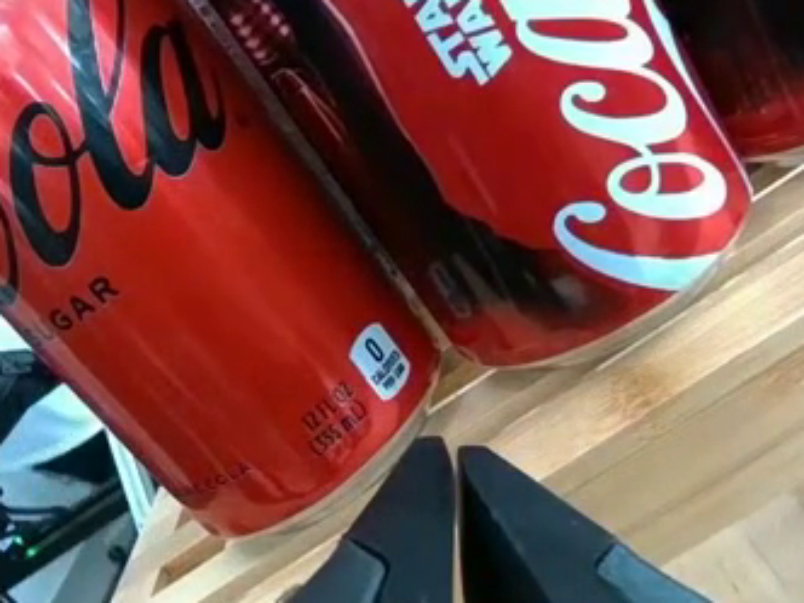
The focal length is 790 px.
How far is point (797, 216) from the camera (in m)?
0.142
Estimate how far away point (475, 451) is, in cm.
10.1
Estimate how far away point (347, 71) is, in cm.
12.4
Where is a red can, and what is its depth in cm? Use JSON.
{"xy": [54, 122], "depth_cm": 12.3}
